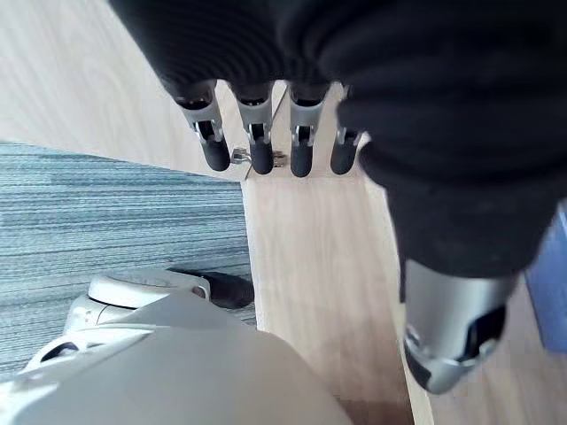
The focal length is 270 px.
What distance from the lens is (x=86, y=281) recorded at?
0.498 m

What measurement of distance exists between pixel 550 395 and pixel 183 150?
1.742 feet

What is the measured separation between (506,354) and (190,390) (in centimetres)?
21.1

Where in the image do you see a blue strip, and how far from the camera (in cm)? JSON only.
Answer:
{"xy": [548, 283], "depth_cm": 20.9}

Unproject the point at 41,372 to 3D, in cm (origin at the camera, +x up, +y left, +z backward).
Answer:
(-7.2, 11.8, -12.5)

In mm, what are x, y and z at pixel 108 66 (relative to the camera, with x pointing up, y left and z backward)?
(169, 203, -298)

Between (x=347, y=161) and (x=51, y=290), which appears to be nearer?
(x=347, y=161)

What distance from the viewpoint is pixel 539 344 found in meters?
0.207

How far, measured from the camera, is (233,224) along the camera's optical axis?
0.618 metres

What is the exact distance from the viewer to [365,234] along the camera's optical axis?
0.644m

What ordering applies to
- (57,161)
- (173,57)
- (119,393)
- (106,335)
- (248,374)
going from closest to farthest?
(173,57) < (119,393) < (248,374) < (106,335) < (57,161)

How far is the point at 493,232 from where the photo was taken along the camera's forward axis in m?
0.048

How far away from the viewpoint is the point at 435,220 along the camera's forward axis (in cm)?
5.1

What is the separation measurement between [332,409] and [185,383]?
0.105 metres

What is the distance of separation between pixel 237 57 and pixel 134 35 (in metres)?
0.026

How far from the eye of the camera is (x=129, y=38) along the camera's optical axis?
0.263 meters

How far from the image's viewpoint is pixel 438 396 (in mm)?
166

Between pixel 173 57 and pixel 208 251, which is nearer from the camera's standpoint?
pixel 173 57
